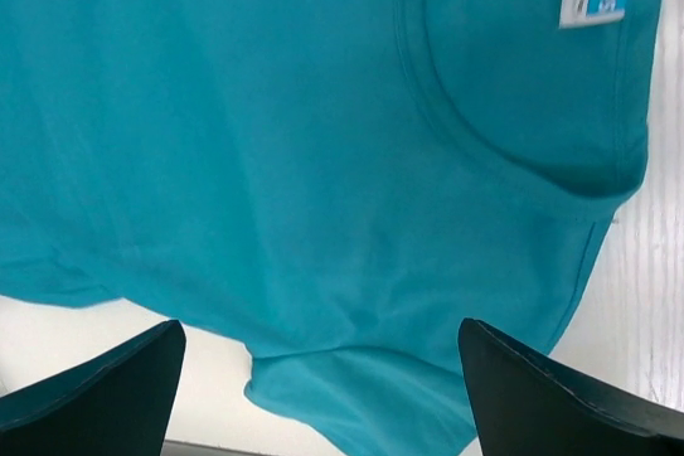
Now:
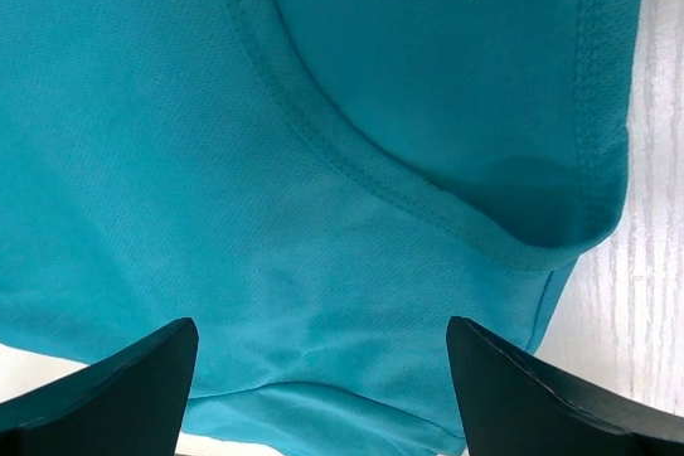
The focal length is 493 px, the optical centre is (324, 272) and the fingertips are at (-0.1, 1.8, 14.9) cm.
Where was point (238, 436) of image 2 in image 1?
[299, 408]
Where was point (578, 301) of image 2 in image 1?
[610, 267]
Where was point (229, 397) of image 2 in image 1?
[308, 355]
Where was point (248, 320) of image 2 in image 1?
[345, 277]
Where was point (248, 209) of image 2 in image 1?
[372, 170]
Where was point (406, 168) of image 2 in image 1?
[492, 148]
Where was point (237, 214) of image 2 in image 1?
[363, 175]
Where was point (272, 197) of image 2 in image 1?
[392, 161]
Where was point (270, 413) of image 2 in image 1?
[339, 373]
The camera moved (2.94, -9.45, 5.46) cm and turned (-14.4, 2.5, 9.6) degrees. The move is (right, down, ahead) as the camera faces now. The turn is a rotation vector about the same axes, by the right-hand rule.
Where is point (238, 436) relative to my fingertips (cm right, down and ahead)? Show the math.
Match in image 1: (299, 408)
Lens distortion: small
Corrected for the turn = (299, 408) rotated by (14.4, -2.5, -9.6) degrees = (291, 285)
Disparity in y = 285 − 436 = -151 px
Pixels from centre = 285 − 272 = 13 px
Depth = (focal length × move down − pixels from centre × move ahead) ÷ disparity = (493 × (-9.45) − 13 × 5.46) ÷ (-151) = (-4658.85 − 70.98) ÷ (-151) = -4729.83 ÷ (-151) = 31.3 cm
Right of the camera = (x − centre x) × depth ÷ focal length = (238 − 324) × 31.3 ÷ 493 = -5.5 cm
Down from the camera = (y − centre y) × depth ÷ focal length = (436 − 272) × 31.3 ÷ 493 = 10.4 cm
Offset = (right, down, depth) − fingertips = (-5.5, 10.4, 31.3) − (-0.1, 1.8, 14.9) = (-5.4, 8.6, 16.4) cm
If I closed now, would that point be between the fingertips? no
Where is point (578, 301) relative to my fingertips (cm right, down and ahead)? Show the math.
Match in image 1: (610, 267)
Lens distortion: small
Corrected for the turn = (610, 267) rotated by (14.4, -2.5, -9.6) degrees = (579, 94)
Disparity in y = 94 − 301 = -207 px
Pixels from centre = 94 − 272 = -178 px
Depth = (focal length × move down − pixels from centre × move ahead) ÷ disparity = (493 × (-9.45) − (-178) × 5.46) ÷ (-207) = (-4658.85 − (-971.88)) ÷ (-207) = -3686.97 ÷ (-207) = 17.8 cm
Right of the camera = (x − centre x) × depth ÷ focal length = (578 − 324) × 17.8 ÷ 493 = 9.2 cm
Down from the camera = (y − centre y) × depth ÷ focal length = (301 − 272) × 17.8 ÷ 493 = 1.0 cm
Offset = (right, down, depth) − fingertips = (9.2, 1.0, 17.8) − (-0.1, 1.8, 14.9) = (9.3, -0.8, 2.9) cm
If I closed now, would that point be between the fingertips? no
